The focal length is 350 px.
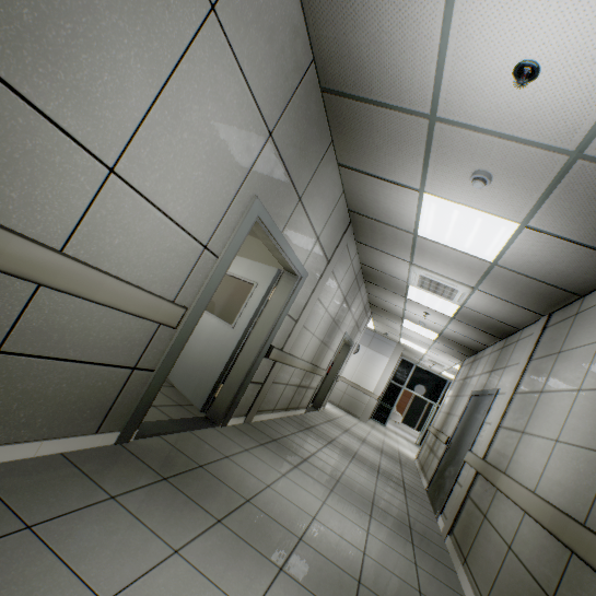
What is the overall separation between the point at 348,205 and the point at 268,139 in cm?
222

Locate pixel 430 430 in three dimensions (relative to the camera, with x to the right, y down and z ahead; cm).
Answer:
(372, 373, 956)

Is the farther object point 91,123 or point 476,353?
point 476,353

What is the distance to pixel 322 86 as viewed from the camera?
3.03 m

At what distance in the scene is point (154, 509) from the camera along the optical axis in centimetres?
209

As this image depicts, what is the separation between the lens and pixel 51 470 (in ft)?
6.47

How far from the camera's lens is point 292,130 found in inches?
117

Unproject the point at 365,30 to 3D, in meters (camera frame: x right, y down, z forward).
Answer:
(0.44, -1.73, 2.36)

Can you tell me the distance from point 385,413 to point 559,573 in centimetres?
1455

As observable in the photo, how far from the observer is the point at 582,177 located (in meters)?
2.50

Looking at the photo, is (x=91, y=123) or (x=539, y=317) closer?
(x=91, y=123)

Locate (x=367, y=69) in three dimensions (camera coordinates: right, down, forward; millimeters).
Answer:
(512, -1653, 2628)

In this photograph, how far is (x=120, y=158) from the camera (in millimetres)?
1784

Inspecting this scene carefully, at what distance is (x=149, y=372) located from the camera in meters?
2.64

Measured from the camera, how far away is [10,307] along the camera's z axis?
161cm

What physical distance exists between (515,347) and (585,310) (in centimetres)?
207

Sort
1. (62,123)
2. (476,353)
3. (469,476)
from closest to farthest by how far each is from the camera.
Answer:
(62,123) → (469,476) → (476,353)

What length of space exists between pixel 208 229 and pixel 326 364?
20.0ft

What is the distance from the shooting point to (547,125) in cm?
229

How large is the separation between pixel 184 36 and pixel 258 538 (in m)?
3.00

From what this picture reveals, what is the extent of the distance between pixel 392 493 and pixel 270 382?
8.36ft

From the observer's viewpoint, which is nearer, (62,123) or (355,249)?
(62,123)

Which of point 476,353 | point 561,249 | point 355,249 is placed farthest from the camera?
point 476,353
